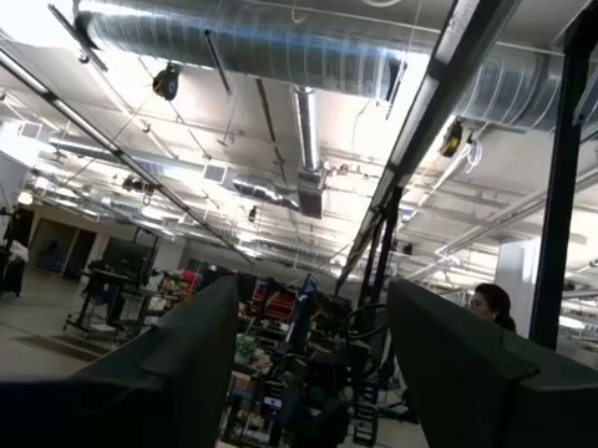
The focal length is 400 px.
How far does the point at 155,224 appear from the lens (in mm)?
5080

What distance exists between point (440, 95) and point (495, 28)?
43.5 cm

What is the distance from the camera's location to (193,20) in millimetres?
2215

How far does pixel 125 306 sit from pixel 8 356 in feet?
5.41

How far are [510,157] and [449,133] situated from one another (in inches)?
27.10

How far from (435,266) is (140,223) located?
3.72m

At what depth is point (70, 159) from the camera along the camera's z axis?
16.324ft

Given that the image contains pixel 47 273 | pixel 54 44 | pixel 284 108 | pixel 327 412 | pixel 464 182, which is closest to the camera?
pixel 327 412

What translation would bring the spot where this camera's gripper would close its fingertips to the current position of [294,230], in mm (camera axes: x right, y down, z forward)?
(-69, 68, 5105)

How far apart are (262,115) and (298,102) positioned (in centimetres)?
69.3

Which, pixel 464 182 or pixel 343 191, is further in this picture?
pixel 343 191

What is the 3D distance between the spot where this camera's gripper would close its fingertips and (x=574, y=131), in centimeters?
99.9

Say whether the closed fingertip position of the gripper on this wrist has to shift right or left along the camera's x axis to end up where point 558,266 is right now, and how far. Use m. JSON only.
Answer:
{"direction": "right", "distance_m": 0.492}

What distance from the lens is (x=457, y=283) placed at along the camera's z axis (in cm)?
496.2

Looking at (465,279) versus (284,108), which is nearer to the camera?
(284,108)

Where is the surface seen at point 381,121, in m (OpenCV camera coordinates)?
(0.670, -0.837, 3.320)

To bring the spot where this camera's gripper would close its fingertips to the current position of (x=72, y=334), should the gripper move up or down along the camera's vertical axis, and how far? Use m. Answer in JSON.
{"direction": "down", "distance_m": 1.191}

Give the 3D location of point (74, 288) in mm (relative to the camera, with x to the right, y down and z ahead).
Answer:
(-2816, 802, 4915)

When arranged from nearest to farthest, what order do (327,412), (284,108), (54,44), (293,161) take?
(327,412), (54,44), (284,108), (293,161)

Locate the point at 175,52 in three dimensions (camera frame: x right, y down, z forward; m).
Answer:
(-0.755, -1.041, 2.422)

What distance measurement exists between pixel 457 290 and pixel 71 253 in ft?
15.52

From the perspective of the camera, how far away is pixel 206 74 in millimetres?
3300

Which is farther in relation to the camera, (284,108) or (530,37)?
(284,108)

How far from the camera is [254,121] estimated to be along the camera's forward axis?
381.4 centimetres

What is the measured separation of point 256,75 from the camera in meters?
2.42

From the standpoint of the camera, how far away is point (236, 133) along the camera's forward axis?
413.9 centimetres

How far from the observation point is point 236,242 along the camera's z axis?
5178mm
